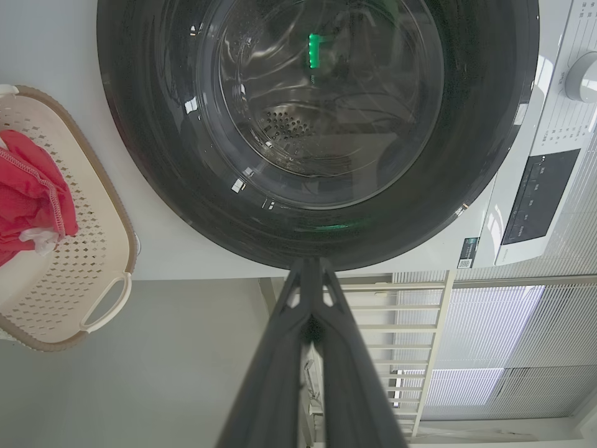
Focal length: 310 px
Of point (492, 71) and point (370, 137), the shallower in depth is point (492, 71).
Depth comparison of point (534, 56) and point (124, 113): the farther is point (124, 113).
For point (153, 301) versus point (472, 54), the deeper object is point (153, 301).
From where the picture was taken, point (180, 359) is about 887 millimetres away.
